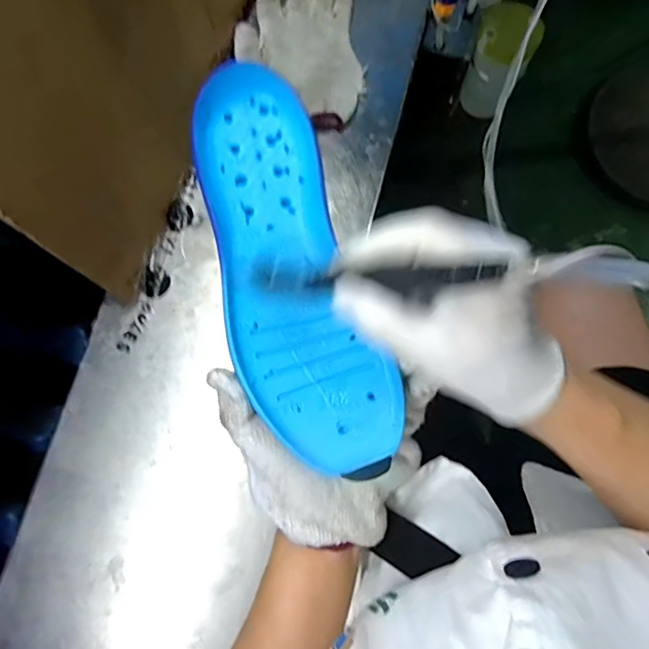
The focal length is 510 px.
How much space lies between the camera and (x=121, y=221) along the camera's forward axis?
45.5cm

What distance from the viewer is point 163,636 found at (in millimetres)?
460

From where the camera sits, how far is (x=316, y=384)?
1.048 ft

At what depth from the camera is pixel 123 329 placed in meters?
0.518

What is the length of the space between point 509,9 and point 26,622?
825mm

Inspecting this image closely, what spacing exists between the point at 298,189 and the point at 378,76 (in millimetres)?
336

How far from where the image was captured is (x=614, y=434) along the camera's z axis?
0.283 meters

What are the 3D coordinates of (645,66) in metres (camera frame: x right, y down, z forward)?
(0.770, -0.620, 1.235)

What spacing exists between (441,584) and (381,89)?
50.6cm

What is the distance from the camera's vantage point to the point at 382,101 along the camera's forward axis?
569 mm

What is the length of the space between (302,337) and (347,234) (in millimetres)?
240

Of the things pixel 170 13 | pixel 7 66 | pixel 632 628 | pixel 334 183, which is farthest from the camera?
pixel 334 183

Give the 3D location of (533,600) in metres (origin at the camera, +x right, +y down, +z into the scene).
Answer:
(0.093, 0.123, 0.226)

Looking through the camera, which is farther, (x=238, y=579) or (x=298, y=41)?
(x=298, y=41)

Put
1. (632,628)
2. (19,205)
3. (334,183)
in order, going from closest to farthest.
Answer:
(632,628) → (19,205) → (334,183)

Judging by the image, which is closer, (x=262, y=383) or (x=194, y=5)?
(x=262, y=383)

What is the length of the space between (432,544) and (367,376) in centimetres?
12.9

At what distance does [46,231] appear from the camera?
376 millimetres

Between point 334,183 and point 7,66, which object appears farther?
point 334,183

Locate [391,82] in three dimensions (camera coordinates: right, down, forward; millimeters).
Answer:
(76, -275, 579)

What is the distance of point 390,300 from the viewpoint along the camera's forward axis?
0.248 meters

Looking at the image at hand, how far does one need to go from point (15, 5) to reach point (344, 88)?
34.7 cm

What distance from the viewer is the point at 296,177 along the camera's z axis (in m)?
0.330
